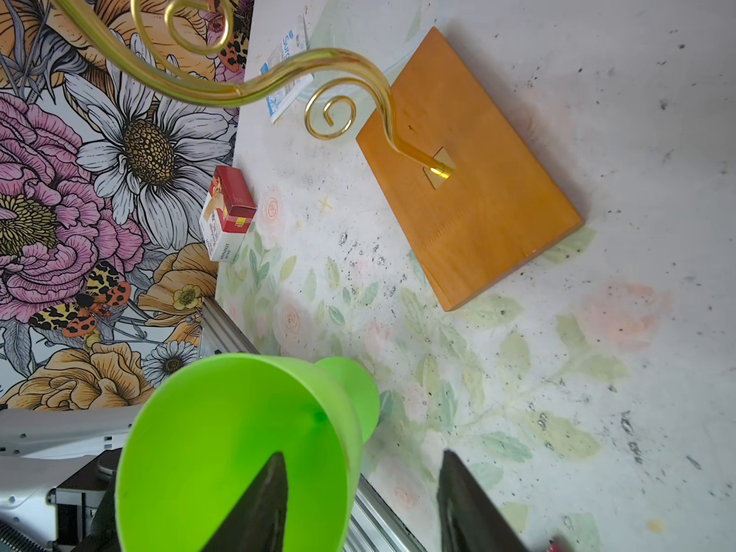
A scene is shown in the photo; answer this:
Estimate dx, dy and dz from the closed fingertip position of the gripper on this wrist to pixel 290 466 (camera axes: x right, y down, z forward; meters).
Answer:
(-0.040, 0.039, 0.065)

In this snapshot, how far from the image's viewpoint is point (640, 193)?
20.9cm

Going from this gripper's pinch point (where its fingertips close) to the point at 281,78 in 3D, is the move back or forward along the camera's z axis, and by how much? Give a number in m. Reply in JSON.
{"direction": "forward", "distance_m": 0.060}

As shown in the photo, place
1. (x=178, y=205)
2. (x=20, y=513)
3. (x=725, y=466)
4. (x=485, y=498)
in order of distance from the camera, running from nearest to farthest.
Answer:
(x=485, y=498), (x=725, y=466), (x=20, y=513), (x=178, y=205)

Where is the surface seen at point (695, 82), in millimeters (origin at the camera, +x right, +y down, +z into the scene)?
(196, -108, 193)

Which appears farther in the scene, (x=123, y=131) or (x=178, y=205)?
(x=178, y=205)

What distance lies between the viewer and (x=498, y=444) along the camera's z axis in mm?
269

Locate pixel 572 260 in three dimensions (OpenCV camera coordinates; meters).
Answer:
(0.152, -0.010, 0.234)

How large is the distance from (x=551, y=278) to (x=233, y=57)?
0.646 m

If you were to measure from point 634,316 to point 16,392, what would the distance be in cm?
90.5

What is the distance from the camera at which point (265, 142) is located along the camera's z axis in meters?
0.545

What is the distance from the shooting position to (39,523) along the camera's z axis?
0.285m

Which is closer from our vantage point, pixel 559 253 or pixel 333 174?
pixel 559 253

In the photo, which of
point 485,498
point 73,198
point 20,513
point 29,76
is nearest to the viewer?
point 485,498

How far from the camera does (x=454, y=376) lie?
29.8 centimetres

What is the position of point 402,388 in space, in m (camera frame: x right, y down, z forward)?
(0.038, 0.117, 0.340)

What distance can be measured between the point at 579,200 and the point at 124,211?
0.682m

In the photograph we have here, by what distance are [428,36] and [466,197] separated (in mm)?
148

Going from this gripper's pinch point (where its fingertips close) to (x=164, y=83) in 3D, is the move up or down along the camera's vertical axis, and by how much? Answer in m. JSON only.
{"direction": "up", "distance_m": 0.134}

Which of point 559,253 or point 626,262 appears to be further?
point 559,253

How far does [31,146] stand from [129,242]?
177 millimetres

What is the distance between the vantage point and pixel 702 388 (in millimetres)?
188

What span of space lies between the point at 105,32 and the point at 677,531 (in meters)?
0.387

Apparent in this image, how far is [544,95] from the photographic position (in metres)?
0.248

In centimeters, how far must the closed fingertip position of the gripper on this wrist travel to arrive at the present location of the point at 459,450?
24.2

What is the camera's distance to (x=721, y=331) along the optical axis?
0.183m

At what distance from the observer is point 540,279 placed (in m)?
0.248
